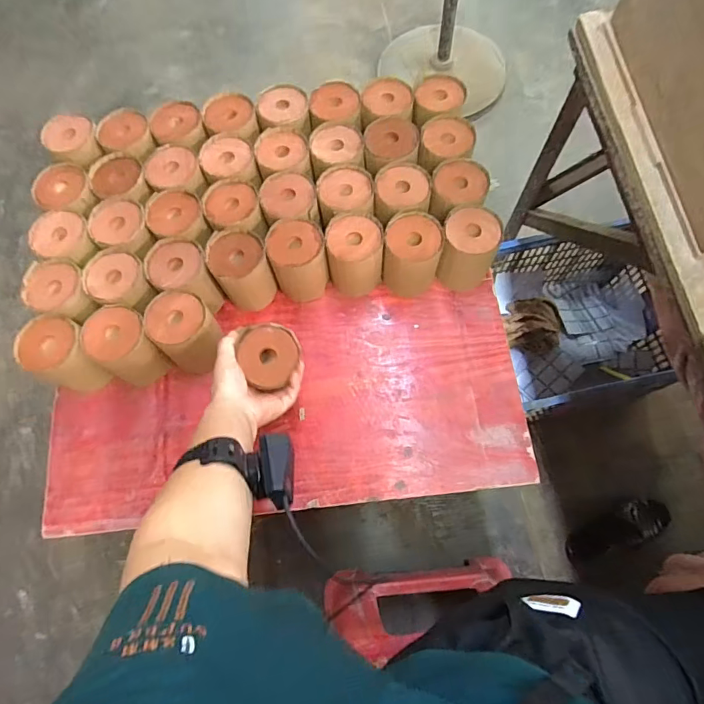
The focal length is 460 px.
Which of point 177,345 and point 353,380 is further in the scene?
point 353,380

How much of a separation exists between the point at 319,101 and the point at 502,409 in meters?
0.563

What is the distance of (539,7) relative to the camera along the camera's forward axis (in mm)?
1654

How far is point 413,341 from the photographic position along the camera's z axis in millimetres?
723

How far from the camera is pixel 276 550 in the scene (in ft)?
3.357

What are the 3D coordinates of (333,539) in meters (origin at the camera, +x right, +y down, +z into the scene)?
(-0.041, 0.421, 1.038)

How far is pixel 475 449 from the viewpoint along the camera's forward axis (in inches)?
26.08

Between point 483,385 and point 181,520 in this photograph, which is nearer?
point 181,520

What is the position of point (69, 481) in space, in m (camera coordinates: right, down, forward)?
(-0.404, 0.184, 0.661)

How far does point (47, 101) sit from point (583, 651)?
1.959 m

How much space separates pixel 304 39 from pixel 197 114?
1.106 m

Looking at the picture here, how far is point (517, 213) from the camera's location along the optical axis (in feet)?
2.987

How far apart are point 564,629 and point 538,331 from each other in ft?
2.350

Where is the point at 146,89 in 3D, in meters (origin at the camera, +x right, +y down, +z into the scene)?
(-0.640, -0.816, 1.438)

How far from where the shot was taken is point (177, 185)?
70.6 cm

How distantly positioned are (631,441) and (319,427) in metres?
0.763

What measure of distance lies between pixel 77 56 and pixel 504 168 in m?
1.459

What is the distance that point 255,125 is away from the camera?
2.401 feet

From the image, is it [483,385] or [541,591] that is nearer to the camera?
[541,591]

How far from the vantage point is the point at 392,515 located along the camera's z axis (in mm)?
1063

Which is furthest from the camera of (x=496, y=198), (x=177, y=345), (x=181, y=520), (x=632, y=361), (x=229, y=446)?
(x=496, y=198)

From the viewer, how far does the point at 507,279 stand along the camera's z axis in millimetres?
1077

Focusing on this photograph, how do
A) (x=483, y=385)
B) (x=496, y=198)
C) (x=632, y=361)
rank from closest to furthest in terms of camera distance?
(x=483, y=385) < (x=632, y=361) < (x=496, y=198)
